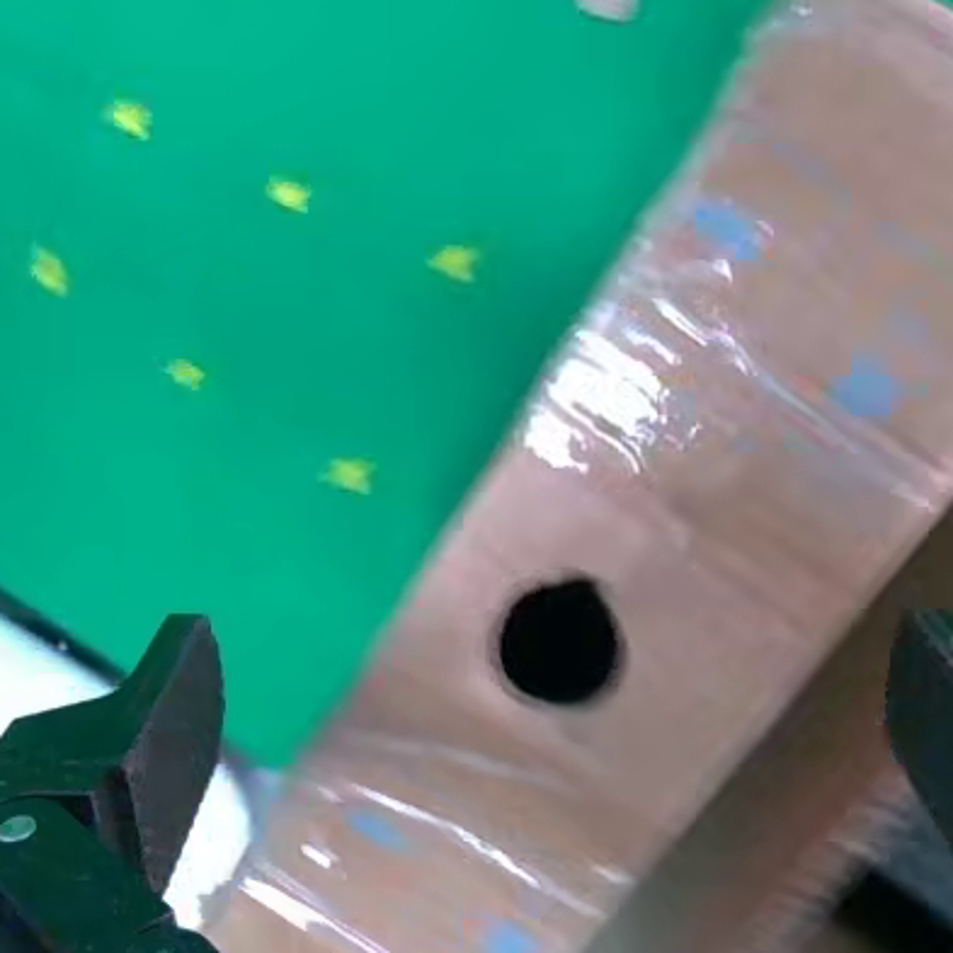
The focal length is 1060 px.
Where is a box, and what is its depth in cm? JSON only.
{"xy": [915, 207], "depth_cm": 12.6}
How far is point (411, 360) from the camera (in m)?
0.37
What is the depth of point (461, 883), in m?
0.16
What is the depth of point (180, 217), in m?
0.36
